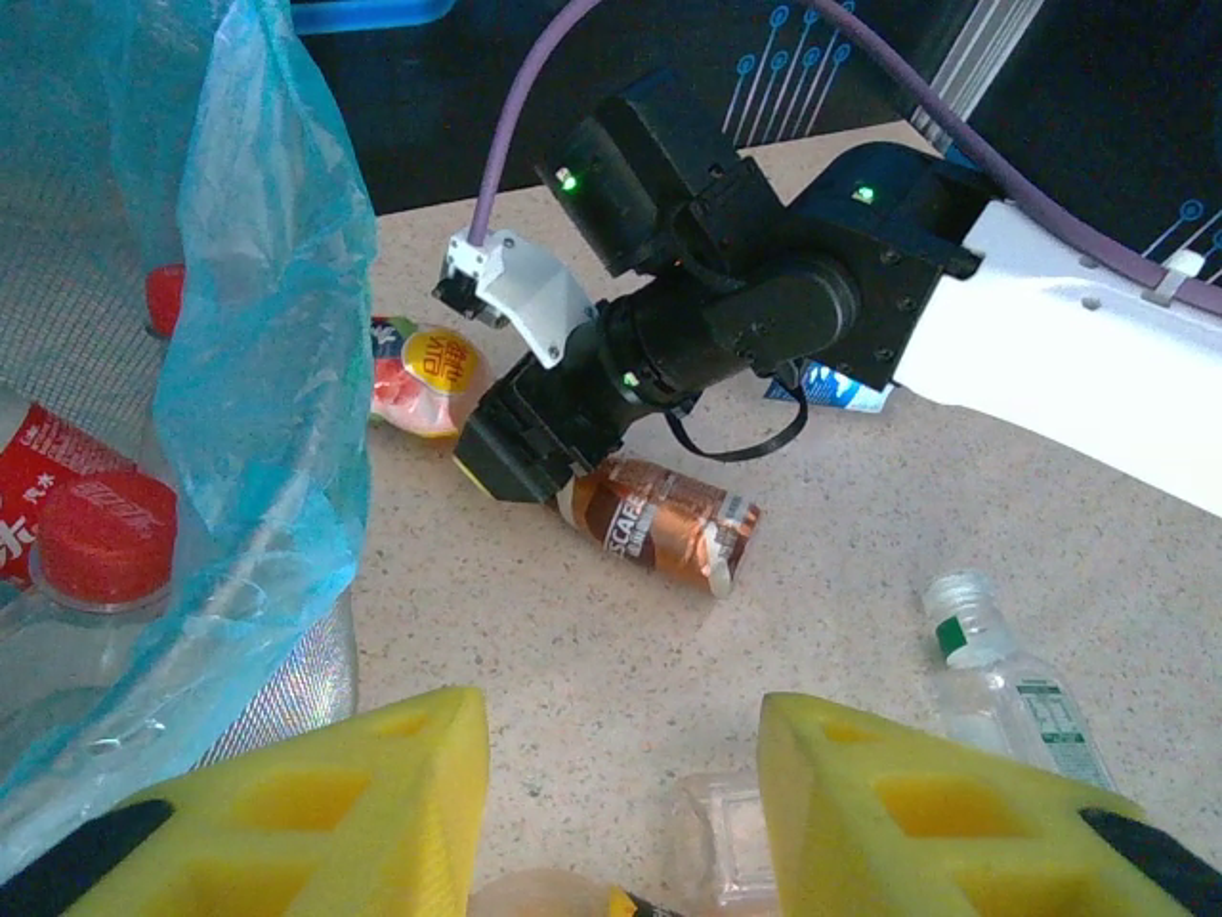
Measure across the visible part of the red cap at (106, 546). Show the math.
Real size ~ 3.2 cm
Opposite edges: (106, 472), (106, 602)
Size in the image = 602 - 472 = 130 px
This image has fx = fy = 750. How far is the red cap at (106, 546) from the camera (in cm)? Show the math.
Depth = focal length * real size / size in the image = 750 * 3.2 / 130 = 18.5 cm
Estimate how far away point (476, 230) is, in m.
0.346
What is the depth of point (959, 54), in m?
0.732
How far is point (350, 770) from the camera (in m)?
0.070
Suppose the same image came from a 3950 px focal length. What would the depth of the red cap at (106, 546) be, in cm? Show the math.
Depth = focal length * real size / size in the image = 3950 * 3.2 / 130 = 97.2 cm
